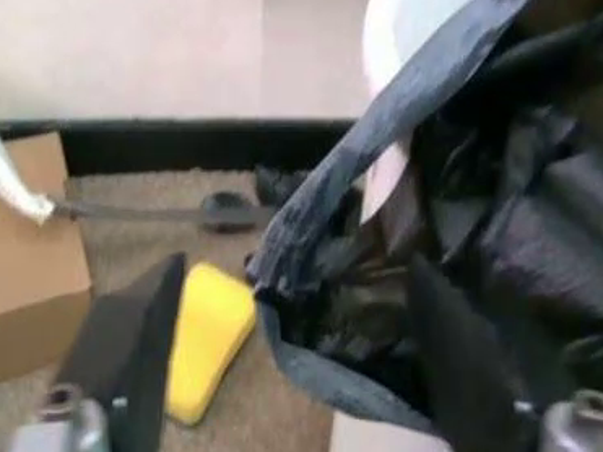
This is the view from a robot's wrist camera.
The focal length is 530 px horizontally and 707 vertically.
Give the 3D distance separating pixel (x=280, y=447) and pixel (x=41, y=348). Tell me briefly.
Estimated: 20.6 cm.

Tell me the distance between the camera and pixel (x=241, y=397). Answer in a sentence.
Its depth is about 43.1 cm.

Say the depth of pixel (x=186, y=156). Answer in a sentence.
Its depth is about 59.8 cm.

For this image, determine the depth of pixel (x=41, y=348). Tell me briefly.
Maybe 41.1 cm.

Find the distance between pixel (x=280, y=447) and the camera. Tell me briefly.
40.9 cm or so.

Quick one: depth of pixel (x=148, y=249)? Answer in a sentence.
It's about 52.4 cm away.

